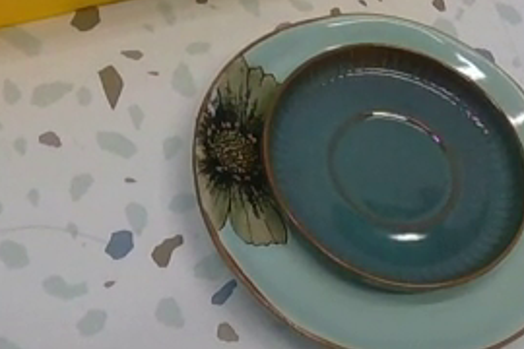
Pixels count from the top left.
**Question:** If you pull the small dark teal plate seen at <394, 167> toward the centre of the photo, on which side of it are you, right or left?
**Answer:** left

**Question:** In a per-half count of items, which half's total, right or left, does the pale green flowered plate seen at <460, 322> add to?
**Answer:** right

**Question:** If the goal is to get the pale green flowered plate seen at <460, 322> nearer the photo's vertical midline, should I tap its right or left side?
**Answer:** right

